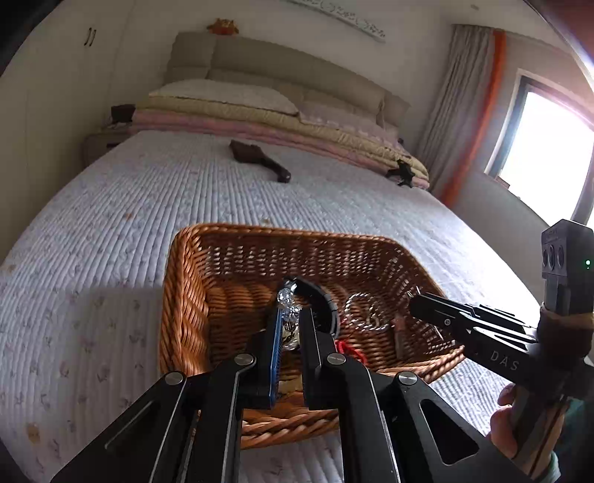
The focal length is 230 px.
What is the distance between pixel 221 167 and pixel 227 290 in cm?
40.6

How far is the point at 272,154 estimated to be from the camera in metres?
0.760

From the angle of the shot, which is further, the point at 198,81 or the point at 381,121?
the point at 381,121

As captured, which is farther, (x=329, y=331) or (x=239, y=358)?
(x=329, y=331)

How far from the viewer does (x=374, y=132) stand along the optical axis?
1.134 metres

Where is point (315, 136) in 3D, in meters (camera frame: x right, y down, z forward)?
(0.111, -0.556, 0.982)

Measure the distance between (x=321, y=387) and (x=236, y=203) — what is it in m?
0.364

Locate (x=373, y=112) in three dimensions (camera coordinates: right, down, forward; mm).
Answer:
(650, -1125, 1490)

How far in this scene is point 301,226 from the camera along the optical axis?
1.284ft

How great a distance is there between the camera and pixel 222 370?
70 mm

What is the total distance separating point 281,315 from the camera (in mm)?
114

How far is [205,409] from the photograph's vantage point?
51mm

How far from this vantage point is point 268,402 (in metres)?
0.065

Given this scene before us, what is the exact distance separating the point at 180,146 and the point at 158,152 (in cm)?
10.5

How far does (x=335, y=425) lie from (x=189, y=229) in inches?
7.61

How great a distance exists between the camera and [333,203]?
0.528 metres

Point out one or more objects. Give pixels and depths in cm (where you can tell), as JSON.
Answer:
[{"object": "dark brown brush", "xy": [260, 159], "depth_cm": 62.0}, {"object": "brown wicker basket", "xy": [237, 237], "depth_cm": 22.0}, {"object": "crystal bead bracelet", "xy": [286, 298]}, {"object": "clear bangle", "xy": [365, 311]}]

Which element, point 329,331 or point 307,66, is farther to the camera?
point 307,66
